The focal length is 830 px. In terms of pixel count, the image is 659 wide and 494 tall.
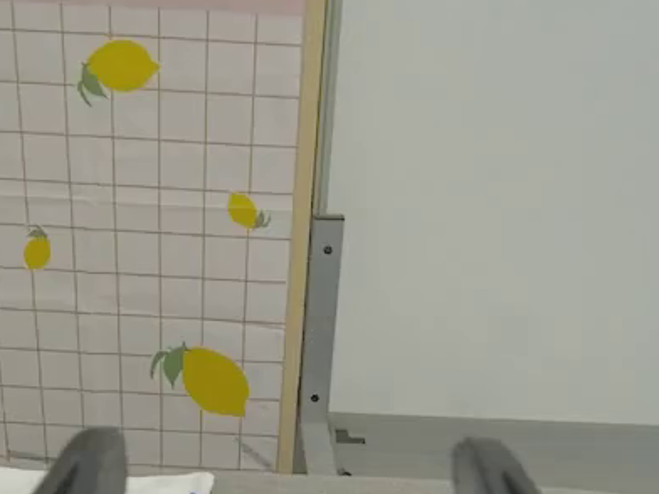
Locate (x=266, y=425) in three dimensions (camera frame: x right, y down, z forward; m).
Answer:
(-0.077, 0.222, 1.003)

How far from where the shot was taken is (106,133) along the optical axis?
2.957ft

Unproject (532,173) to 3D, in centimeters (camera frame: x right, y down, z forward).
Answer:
(25.7, -8.8, 111.2)

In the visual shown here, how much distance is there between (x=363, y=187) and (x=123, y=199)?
0.328 metres

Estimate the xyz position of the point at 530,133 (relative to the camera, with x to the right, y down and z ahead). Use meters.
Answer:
(0.250, -0.137, 1.100)

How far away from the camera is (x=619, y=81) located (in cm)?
109.0

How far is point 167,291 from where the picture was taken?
3.120 feet

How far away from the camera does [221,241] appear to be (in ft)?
3.083

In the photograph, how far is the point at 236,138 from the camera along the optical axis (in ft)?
2.993

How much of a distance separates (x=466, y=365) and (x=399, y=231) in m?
0.221

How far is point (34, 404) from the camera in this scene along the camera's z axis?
979 millimetres

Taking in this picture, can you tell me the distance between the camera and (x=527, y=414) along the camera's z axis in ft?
3.964

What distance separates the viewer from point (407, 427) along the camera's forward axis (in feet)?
4.069

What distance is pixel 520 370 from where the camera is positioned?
3.894 feet
